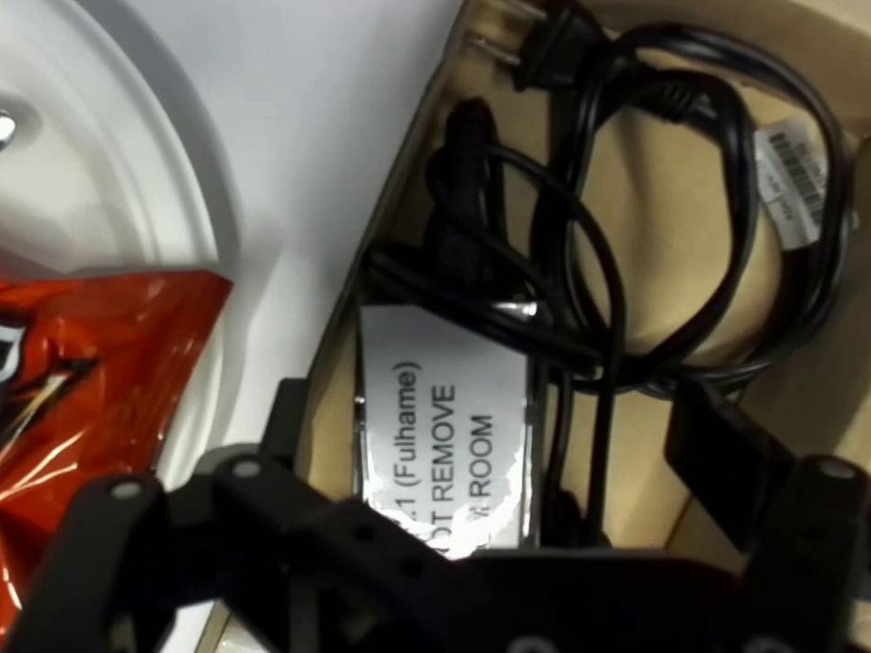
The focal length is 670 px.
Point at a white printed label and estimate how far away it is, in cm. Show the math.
Position in the image: (446, 407)
Opposite edges: (360, 431), (525, 431)
Apparent size = 525 - 360 = 165 px
True size ≈ 4.1 cm
Depth = focal length × true size / apparent size = 670 × 4.1 / 165 = 16.6 cm
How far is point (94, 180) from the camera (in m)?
0.194
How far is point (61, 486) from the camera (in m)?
0.162
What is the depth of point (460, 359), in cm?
16.2
